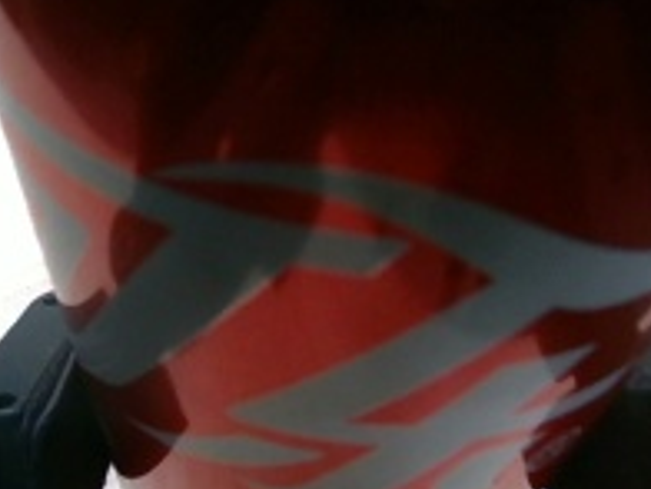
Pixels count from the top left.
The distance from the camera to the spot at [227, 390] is 59 mm.
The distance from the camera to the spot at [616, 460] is 82 mm.
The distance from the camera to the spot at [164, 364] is 59 mm.
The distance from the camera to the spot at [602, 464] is 84 mm.
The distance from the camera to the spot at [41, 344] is 79 mm.
